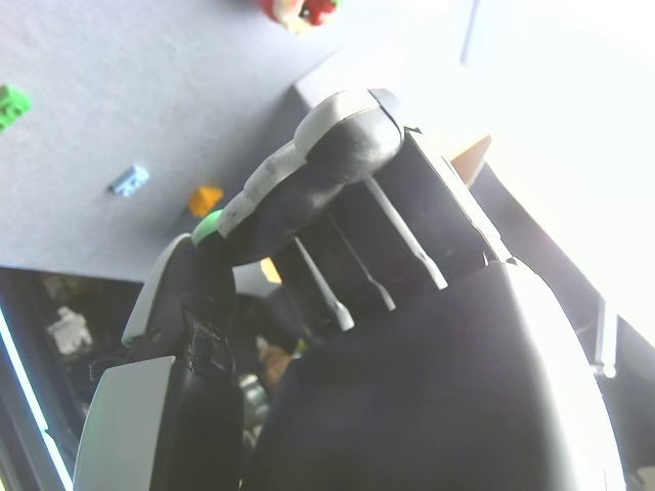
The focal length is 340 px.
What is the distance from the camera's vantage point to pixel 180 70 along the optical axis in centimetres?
27.0

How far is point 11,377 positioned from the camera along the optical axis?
0.481m

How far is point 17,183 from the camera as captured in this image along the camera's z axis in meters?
0.265

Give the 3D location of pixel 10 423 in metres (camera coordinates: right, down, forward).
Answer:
(-0.461, 0.221, 0.441)

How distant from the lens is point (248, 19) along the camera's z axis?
0.876ft

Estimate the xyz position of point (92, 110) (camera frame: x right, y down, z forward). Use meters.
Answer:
(-0.198, -0.115, 0.255)

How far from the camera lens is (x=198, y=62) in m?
0.272

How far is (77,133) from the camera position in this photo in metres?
0.261

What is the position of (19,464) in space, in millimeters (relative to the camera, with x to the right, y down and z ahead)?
(-429, 265, 420)

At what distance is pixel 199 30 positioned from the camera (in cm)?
25.2

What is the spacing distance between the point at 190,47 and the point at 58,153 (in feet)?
0.447

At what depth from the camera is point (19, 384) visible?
0.486m

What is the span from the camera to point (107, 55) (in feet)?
0.753
